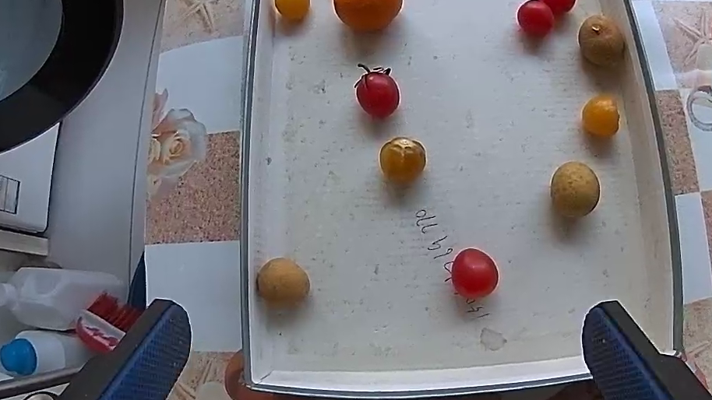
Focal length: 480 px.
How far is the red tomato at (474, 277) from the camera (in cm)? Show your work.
Actual span ~ 2.3 cm
Opposite edges: (472, 297), (477, 249)
Span in the image = sqrt((477 - 472)**2 + (297 - 249)**2) = 48 px
Distance from the camera = focal length * actual span / span in the image = 480 * 2.3 / 48 = 23.0 cm
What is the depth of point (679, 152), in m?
0.242
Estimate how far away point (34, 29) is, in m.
0.570
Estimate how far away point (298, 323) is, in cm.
23.7
